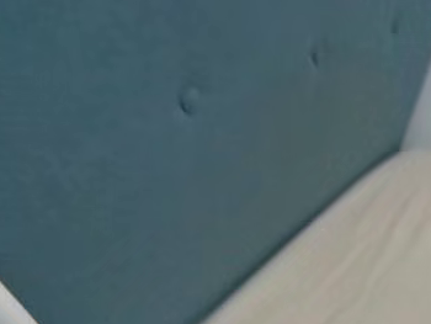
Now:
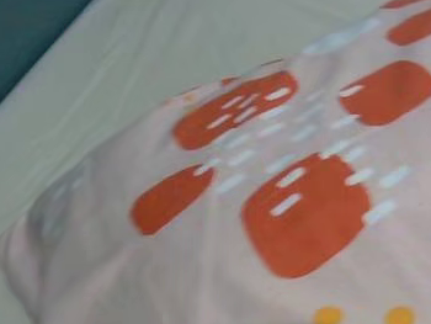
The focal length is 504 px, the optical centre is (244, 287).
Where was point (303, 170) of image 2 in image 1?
out of view
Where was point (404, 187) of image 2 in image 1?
out of view
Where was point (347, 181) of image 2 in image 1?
out of view
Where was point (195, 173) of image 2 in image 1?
out of view
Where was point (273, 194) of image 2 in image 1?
out of view
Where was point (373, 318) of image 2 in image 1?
out of view
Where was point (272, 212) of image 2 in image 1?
out of view
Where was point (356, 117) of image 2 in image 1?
out of view
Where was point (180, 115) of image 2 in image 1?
out of view
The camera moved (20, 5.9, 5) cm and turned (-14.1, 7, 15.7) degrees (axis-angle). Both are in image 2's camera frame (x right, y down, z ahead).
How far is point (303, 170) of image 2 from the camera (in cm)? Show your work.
Match in image 1: out of view, so can't triangulate
Depth by eye ~ 26.7 cm
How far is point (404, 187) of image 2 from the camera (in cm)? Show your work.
Match in image 1: out of view, so can't triangulate
Depth by eye ~ 24.8 cm
